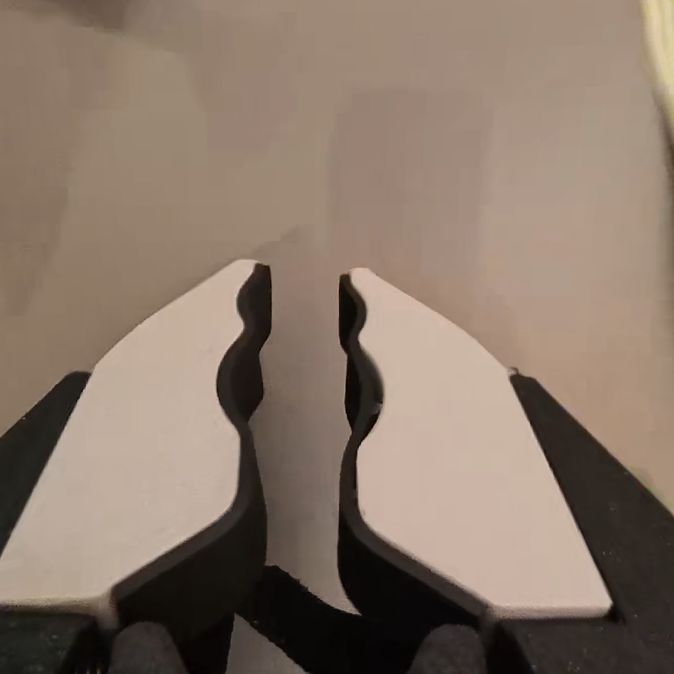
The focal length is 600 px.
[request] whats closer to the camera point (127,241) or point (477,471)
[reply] Point (477,471)
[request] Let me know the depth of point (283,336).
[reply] 19.1 centimetres
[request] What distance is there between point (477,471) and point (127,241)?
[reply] 14.6 centimetres
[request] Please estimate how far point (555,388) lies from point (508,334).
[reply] 2.3 centimetres
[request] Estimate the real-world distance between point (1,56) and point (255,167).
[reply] 9.2 centimetres
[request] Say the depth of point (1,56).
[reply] 18.8 centimetres
